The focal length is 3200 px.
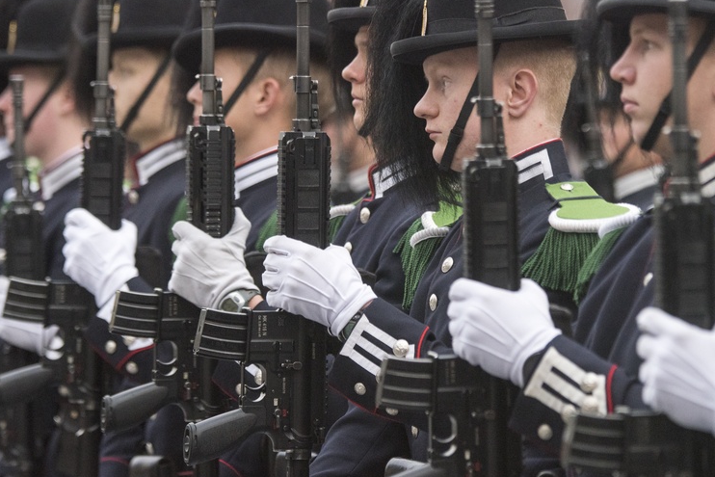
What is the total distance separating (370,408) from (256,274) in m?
1.49

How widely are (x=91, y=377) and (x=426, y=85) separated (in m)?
2.72

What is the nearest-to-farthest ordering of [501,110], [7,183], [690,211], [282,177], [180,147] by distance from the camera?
[690,211] < [501,110] < [282,177] < [180,147] < [7,183]

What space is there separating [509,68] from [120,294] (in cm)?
192

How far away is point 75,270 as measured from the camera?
11.2m

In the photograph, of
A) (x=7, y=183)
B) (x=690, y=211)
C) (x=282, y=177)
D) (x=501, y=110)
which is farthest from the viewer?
(x=7, y=183)

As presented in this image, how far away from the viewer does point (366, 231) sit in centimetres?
983

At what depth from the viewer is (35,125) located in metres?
14.6

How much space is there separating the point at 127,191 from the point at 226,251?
342cm

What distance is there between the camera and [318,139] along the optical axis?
8749 mm

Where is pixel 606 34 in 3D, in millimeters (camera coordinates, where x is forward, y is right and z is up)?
(8106, 631, 517)

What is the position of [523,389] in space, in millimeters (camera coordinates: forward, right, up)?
(6878, 357, -325)

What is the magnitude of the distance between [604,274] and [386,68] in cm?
183

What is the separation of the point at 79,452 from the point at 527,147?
325 centimetres

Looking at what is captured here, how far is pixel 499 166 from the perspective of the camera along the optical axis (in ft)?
23.3

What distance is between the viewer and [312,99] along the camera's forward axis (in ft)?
29.3

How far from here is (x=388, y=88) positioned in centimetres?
911

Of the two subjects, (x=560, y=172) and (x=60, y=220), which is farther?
(x=60, y=220)

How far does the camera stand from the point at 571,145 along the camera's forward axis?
1641cm

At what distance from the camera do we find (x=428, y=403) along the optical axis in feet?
23.5

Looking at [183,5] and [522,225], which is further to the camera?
[183,5]

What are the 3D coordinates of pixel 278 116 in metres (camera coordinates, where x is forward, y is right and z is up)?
(11.35, -0.28, 0.43)

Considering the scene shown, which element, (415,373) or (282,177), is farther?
(282,177)
